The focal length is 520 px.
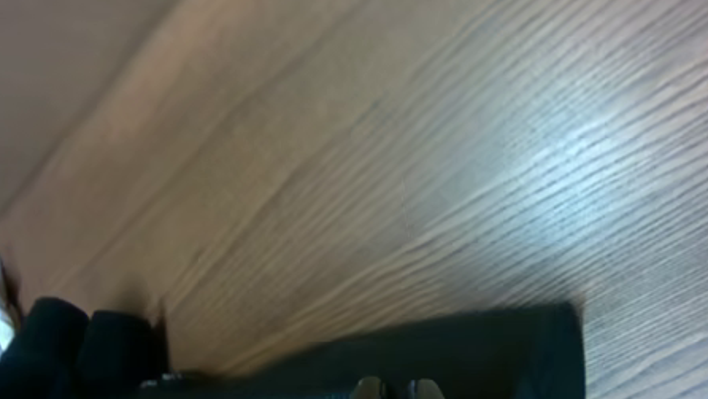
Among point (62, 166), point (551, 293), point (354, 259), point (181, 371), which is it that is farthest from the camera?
point (62, 166)

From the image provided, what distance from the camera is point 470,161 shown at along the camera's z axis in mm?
411

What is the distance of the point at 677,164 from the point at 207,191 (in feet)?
1.465

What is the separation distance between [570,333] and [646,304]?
0.184 ft

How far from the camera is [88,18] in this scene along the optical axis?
0.583m

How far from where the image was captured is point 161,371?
0.603 metres

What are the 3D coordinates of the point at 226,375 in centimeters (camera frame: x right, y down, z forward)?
(-13.4, 18.7, 55.0)

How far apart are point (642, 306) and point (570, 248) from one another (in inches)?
2.44

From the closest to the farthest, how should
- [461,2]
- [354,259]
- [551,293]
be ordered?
[551,293] → [461,2] → [354,259]

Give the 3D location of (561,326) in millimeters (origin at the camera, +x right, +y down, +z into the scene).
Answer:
(152, 93, 363)

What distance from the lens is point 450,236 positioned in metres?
0.419

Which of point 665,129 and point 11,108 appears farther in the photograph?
point 11,108

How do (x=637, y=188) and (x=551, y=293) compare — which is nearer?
(x=637, y=188)

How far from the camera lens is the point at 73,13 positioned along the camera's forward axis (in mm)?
570

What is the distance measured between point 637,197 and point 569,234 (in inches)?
2.09

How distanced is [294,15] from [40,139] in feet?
1.338

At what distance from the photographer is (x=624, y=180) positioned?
349mm

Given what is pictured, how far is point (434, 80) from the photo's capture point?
0.430m

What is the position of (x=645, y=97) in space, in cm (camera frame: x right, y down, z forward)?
(20.3, -7.1, 34.3)

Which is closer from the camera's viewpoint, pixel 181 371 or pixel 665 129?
pixel 665 129

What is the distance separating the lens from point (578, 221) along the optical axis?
0.365 m

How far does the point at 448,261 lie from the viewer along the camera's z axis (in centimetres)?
41.9

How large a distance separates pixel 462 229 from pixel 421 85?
127 millimetres
